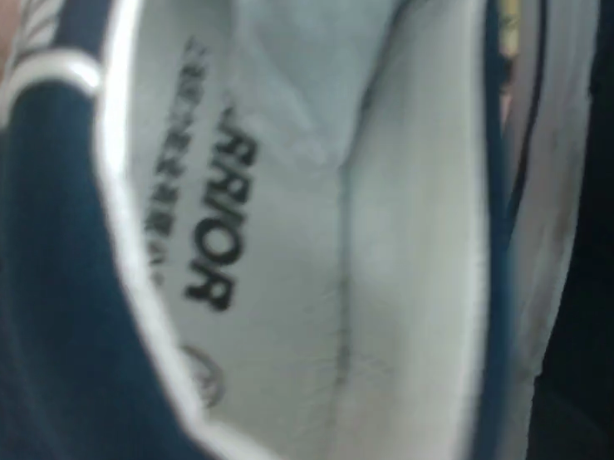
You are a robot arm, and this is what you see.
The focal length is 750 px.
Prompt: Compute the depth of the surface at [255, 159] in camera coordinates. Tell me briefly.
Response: Maybe 13.6cm.

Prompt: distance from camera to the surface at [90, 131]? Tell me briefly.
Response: 7.5cm from the camera.

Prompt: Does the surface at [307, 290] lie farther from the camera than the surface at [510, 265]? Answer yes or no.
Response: Yes

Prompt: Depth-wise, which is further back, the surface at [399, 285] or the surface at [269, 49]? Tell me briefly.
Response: It's the surface at [269, 49].

